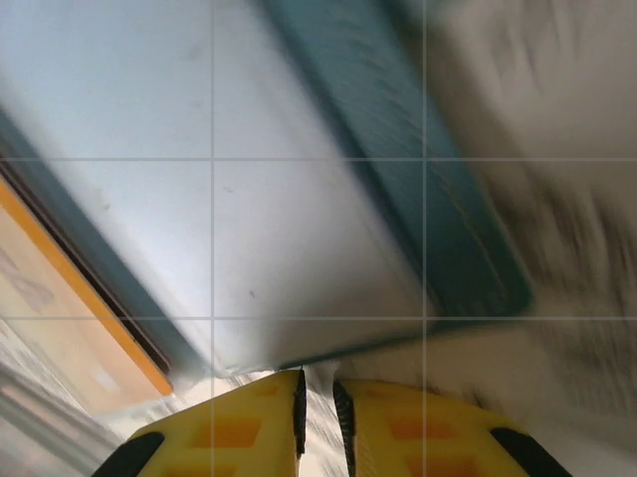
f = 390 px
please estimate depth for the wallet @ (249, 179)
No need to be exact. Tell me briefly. 64 millimetres, roughly.
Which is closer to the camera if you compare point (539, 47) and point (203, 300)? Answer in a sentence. The closer one is point (539, 47).
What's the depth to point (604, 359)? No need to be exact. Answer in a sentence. Point (604, 359) sits about 60 millimetres away.
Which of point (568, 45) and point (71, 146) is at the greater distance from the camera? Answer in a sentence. Point (71, 146), it's more distant.
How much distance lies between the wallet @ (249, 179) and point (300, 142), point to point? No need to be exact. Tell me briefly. Roughly 11 millimetres.
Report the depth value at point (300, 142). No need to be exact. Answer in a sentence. I'd estimate 59 millimetres.
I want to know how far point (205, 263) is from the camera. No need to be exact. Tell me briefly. Close to 75 millimetres.
